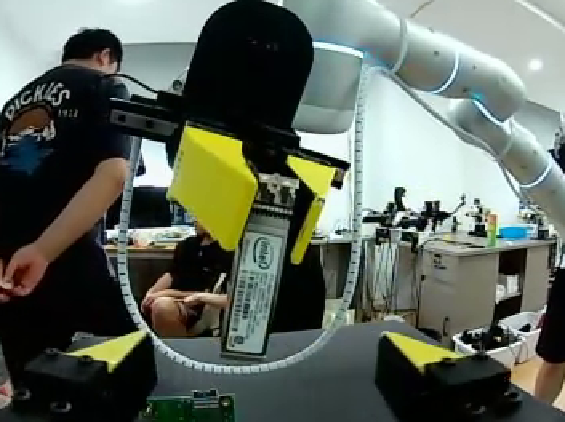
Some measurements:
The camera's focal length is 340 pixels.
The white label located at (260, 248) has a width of 12 mm.
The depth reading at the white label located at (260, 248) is 94 mm.
